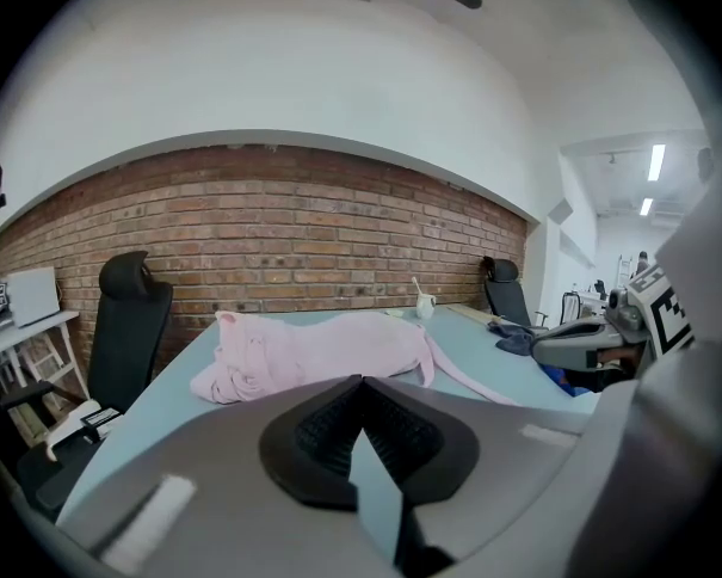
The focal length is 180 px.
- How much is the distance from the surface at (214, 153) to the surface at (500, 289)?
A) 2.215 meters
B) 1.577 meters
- B
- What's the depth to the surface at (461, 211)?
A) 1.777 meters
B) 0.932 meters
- B
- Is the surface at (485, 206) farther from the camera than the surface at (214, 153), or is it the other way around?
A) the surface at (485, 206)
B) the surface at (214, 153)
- A
